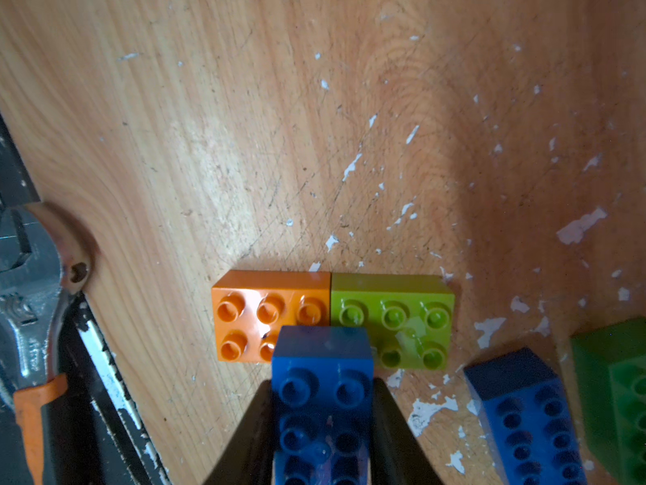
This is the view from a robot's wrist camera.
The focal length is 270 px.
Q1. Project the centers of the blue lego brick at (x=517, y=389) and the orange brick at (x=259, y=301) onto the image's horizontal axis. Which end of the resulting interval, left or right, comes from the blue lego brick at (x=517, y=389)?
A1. right

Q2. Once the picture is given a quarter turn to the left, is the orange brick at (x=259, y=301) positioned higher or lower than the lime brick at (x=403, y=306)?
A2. lower

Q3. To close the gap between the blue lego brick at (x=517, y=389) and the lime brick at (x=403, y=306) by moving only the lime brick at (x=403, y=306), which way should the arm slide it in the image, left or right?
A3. right

